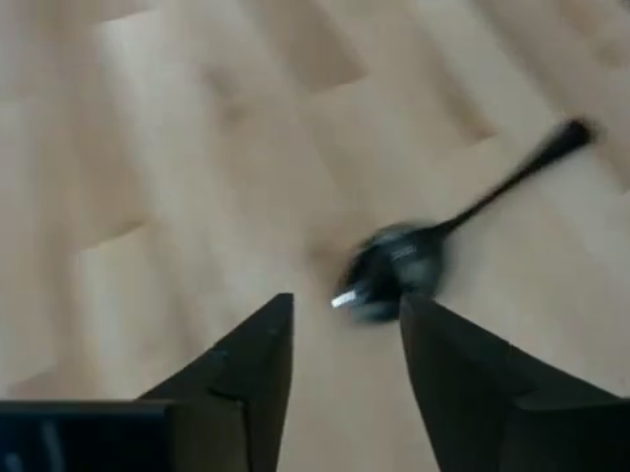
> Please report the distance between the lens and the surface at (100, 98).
0.235 m
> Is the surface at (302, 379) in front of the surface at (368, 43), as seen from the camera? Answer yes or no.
yes
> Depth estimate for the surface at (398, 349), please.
0.185 m
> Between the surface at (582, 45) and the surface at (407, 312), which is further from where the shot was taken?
the surface at (582, 45)
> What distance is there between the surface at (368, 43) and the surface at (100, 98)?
0.156 m
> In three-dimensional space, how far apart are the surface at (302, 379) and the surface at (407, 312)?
0.096 m
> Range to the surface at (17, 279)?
0.195 m
